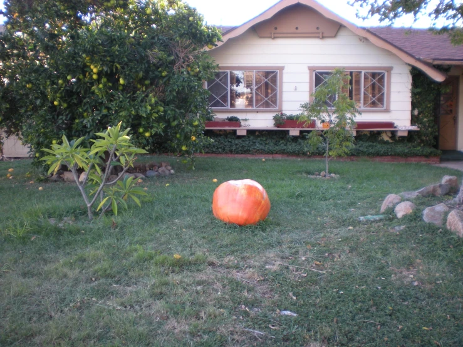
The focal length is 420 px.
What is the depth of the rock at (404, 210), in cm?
508.6
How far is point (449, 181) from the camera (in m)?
6.05
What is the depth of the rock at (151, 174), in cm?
876.6
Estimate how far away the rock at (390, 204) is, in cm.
545.3
